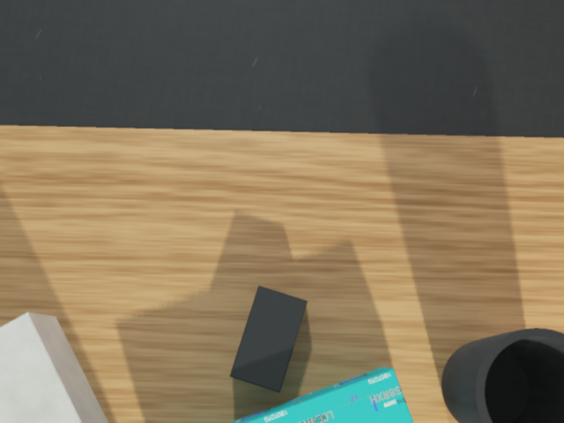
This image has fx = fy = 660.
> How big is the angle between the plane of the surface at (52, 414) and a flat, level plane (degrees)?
0°.
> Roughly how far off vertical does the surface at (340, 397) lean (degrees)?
90°.
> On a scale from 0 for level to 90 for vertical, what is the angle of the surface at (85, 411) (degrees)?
90°.
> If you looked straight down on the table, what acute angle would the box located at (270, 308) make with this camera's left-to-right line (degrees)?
73°.
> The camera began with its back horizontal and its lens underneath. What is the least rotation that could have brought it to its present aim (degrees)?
12°.
